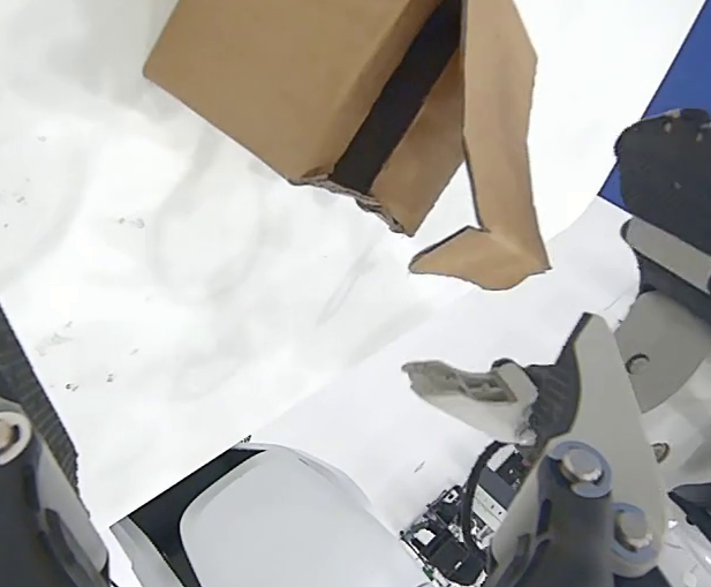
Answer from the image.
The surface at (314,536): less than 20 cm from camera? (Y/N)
N

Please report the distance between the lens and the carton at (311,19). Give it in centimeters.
15.6 cm

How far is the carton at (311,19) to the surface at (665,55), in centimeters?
52.9 cm

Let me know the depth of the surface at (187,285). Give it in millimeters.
267 mm

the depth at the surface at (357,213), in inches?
13.4 in

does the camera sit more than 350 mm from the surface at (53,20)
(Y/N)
N

